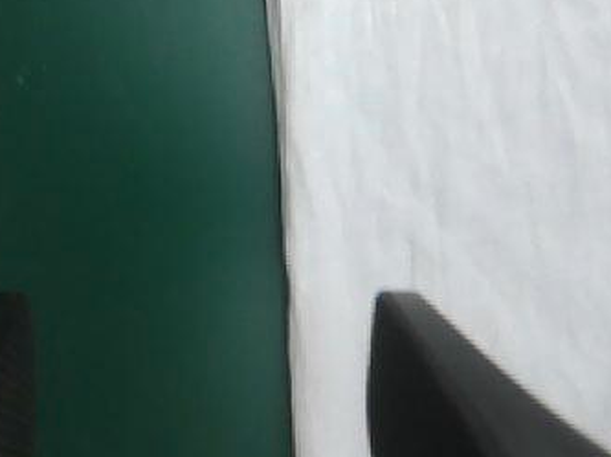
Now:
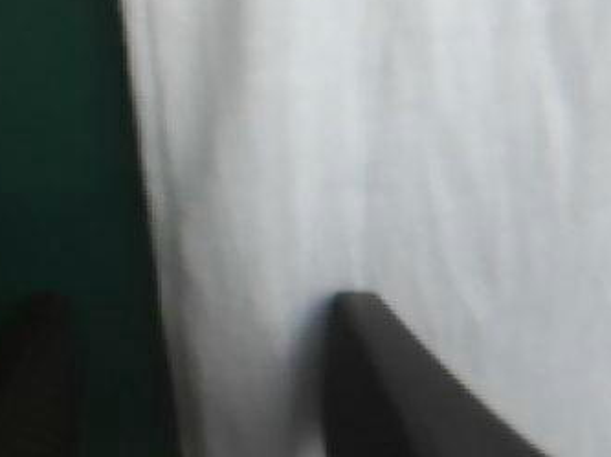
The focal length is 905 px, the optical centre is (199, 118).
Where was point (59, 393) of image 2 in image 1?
on the gripper
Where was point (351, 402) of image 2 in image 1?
on the gripper
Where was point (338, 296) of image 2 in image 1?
on the gripper
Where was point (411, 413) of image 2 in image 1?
on the gripper
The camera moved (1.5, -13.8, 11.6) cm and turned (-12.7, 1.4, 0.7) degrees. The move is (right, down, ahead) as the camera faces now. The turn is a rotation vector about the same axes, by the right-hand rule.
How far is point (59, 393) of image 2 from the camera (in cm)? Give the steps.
Same point in image 1: it moves with the camera, so can't triangulate
Estimated depth ≈ 10.4 cm
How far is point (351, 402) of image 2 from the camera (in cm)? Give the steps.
Same point in image 1: it moves with the camera, so can't triangulate
Estimated depth ≈ 10.3 cm
